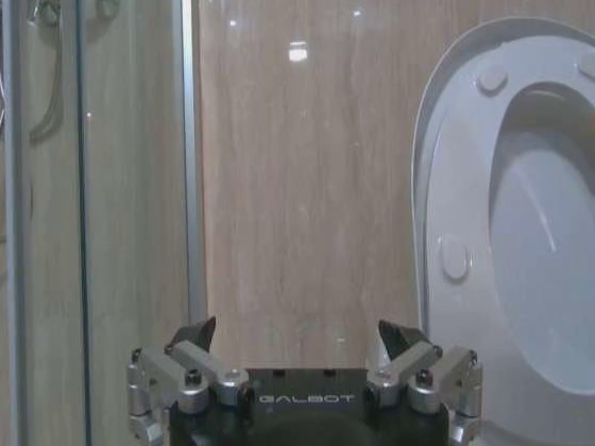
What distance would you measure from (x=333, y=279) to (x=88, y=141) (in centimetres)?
54.1

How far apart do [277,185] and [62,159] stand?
48.2 centimetres

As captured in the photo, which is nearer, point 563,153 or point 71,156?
point 71,156

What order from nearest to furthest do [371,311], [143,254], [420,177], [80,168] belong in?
1. [80,168]
2. [420,177]
3. [143,254]
4. [371,311]

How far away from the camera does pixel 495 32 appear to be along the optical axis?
0.54 m

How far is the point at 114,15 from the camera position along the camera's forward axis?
1.684 feet

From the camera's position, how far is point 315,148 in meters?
0.82

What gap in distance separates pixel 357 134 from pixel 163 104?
0.43m

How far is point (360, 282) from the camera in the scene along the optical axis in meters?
0.80

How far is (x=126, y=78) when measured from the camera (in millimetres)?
548

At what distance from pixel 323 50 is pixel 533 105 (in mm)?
464

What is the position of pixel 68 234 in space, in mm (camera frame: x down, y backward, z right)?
(10, -401, -278)

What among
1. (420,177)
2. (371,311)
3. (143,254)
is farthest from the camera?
(371,311)

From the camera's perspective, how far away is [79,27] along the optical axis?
44.0cm

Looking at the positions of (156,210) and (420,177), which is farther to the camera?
(156,210)

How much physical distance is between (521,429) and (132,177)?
632 mm

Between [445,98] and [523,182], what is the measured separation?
15.2 cm

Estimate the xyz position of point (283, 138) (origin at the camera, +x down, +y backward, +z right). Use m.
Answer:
(-0.153, -0.823, -0.037)

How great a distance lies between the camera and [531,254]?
1.674 feet

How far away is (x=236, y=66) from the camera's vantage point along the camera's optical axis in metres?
0.84

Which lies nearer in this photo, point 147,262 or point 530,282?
point 530,282

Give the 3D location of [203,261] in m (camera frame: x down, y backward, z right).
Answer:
(0.070, -0.818, -0.229)

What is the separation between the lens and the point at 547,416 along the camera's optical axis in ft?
1.45
